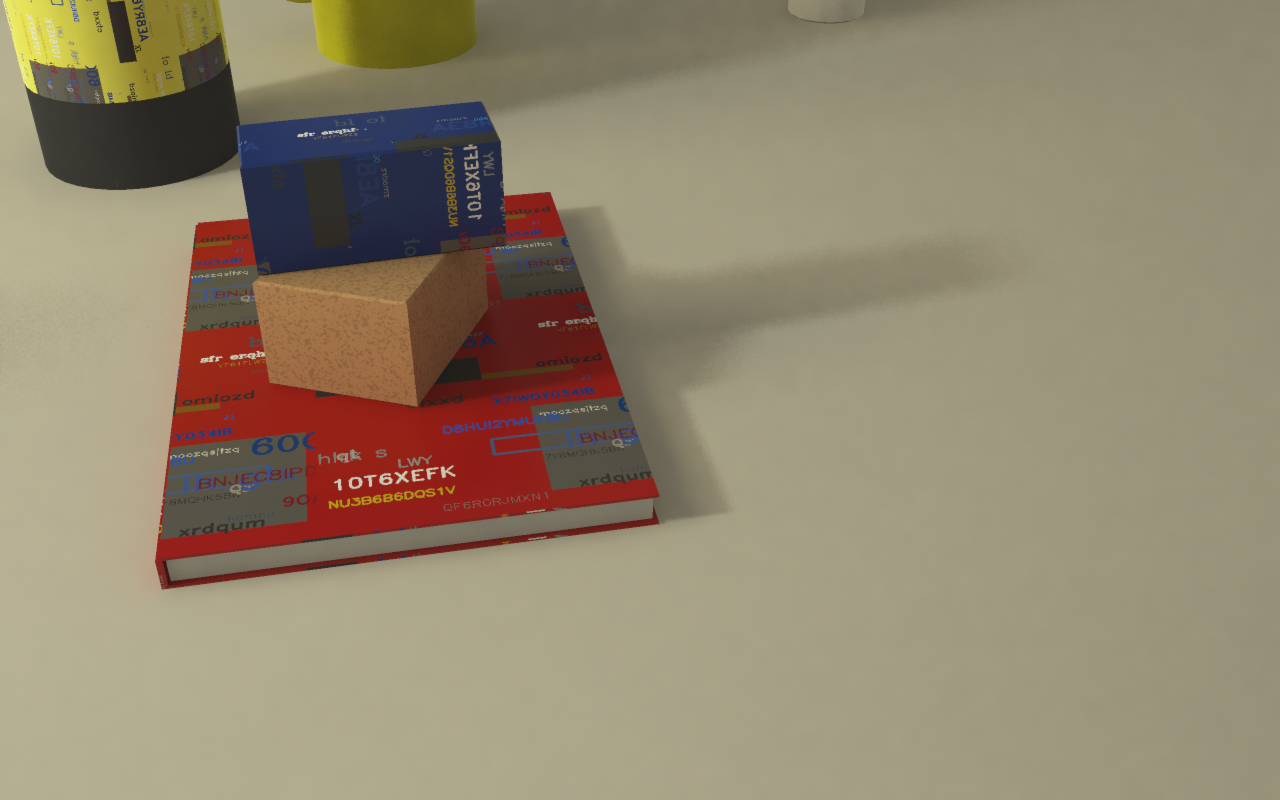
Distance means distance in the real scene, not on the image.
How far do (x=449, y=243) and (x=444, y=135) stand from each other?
0.035 meters

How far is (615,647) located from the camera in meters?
0.373

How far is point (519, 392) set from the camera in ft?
1.494

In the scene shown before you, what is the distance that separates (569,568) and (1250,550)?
201mm

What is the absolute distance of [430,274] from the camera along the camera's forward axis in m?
0.442

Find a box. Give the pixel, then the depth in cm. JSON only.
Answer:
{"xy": [372, 186], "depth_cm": 43.3}

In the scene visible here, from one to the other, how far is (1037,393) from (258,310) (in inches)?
10.34

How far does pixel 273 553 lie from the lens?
396mm

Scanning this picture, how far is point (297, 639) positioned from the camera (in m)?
0.376

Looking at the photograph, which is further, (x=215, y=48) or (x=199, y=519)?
(x=215, y=48)

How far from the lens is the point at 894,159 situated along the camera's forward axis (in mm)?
637

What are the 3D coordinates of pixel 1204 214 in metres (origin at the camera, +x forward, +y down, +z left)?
(0.591, -0.079, -0.241)

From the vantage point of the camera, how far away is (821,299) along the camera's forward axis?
530mm

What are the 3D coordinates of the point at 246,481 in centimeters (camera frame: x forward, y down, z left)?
(41.5, 2.4, 11.8)

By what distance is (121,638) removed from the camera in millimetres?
376

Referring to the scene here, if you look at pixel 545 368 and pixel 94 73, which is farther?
pixel 94 73

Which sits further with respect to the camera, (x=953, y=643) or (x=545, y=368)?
(x=545, y=368)

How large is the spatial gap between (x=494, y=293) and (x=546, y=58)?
0.275 metres
